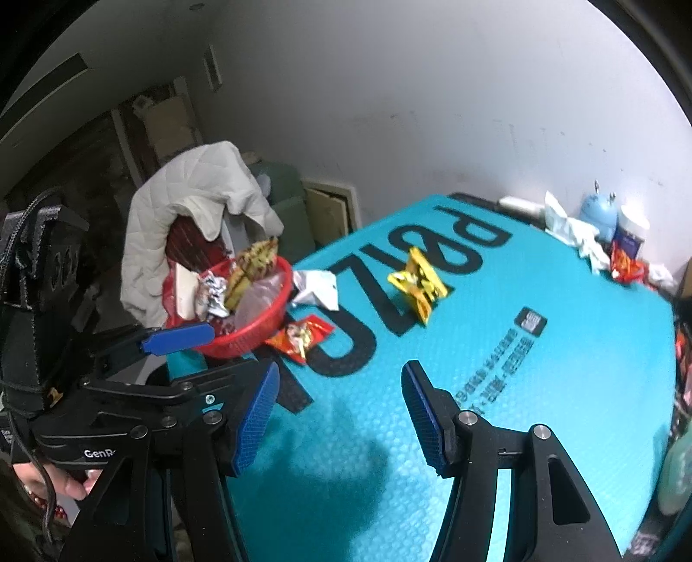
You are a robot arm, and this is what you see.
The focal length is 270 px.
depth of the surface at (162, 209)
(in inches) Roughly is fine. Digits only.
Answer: 25
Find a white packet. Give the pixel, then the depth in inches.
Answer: (316, 288), 13in
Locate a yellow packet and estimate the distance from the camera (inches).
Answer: (418, 283), 11in
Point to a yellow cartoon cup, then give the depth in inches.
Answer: yellow cartoon cup not found
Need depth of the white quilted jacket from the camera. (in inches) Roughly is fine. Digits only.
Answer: 25
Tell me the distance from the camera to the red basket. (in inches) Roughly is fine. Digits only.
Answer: 11
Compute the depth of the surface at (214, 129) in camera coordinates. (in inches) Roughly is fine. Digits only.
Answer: 76
